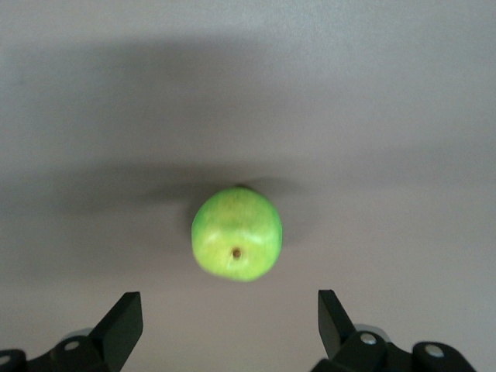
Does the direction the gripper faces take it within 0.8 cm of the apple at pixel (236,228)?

No

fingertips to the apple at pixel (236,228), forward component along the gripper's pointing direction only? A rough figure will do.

0.08 m from the fingertips.

